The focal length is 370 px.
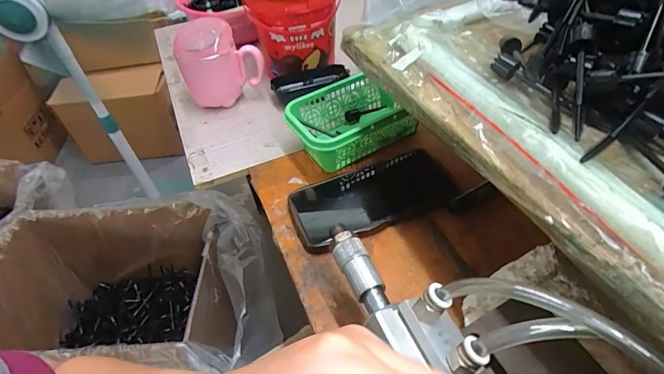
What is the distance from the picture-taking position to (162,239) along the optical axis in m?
0.831

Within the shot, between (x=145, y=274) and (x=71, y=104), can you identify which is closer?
(x=145, y=274)

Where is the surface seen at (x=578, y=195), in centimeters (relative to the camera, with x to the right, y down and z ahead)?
(12.4, 0.4, 18.6)

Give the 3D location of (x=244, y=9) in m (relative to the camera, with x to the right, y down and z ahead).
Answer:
(-0.133, -0.271, 0.567)

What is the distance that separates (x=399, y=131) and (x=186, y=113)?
30.1cm

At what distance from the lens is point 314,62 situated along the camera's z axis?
1.737 ft

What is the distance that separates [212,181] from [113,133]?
811 millimetres

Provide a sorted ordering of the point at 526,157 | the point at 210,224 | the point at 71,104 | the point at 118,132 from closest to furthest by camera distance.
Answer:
the point at 526,157
the point at 210,224
the point at 118,132
the point at 71,104

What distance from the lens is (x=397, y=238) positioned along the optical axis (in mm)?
356

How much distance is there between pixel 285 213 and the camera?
0.384 m

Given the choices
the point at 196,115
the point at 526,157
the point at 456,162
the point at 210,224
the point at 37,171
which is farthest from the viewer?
the point at 37,171

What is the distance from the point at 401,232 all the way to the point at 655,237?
21.3cm

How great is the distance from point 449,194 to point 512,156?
155 mm

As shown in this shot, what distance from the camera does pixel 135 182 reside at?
1.431 metres

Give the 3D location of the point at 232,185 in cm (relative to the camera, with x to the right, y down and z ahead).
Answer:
(-37.3, -0.6, 139.0)

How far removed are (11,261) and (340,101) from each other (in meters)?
0.766

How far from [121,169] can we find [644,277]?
169.6 cm

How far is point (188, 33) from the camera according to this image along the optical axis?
0.478 meters

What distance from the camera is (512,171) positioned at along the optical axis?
0.212 m

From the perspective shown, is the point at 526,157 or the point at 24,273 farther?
the point at 24,273

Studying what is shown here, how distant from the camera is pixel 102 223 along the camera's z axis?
79.3cm

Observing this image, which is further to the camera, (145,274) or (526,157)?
(145,274)

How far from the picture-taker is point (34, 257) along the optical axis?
0.808 m
